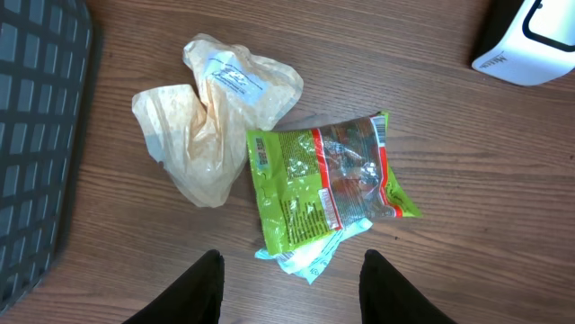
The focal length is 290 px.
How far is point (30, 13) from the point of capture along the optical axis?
237 millimetres

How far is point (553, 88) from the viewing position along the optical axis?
1.226ft

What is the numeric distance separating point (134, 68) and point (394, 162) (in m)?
0.35

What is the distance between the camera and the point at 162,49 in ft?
1.17

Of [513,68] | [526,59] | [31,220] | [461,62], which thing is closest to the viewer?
[31,220]

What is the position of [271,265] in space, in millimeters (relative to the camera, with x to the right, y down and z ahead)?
(-23, 135, 382)

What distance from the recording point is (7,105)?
9.04 inches

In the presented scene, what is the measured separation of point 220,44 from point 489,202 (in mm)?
390

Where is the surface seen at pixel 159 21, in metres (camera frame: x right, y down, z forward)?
(-0.159, -0.174, 0.354)

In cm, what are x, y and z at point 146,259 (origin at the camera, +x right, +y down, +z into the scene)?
(-18.5, 12.6, 37.8)

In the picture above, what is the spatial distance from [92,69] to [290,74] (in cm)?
24.6

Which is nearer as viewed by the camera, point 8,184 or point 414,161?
point 8,184

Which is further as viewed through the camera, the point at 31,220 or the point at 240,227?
the point at 240,227

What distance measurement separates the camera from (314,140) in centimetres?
34.3

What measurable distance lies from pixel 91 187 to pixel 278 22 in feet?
1.03

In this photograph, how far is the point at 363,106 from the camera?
0.37 metres

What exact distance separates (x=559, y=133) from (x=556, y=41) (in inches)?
5.41

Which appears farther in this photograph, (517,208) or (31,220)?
(517,208)

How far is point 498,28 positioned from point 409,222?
0.25m

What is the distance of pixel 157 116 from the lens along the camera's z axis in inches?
11.72

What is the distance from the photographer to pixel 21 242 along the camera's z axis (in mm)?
275

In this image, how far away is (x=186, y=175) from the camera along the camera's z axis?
0.32 meters

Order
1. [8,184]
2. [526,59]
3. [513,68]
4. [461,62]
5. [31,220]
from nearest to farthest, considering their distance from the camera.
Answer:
[8,184]
[31,220]
[526,59]
[513,68]
[461,62]
